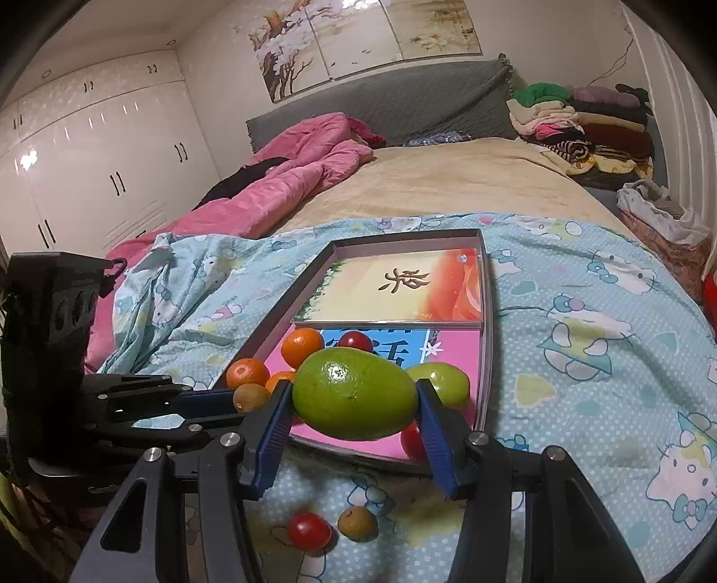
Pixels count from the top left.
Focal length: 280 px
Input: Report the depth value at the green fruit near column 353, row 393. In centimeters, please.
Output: 9.6 cm.
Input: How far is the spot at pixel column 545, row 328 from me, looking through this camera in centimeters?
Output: 19.8 cm.
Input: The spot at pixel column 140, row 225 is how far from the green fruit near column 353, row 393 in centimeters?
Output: 252.7 cm.
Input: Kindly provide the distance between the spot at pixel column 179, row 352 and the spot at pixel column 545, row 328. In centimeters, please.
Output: 45.5 cm.
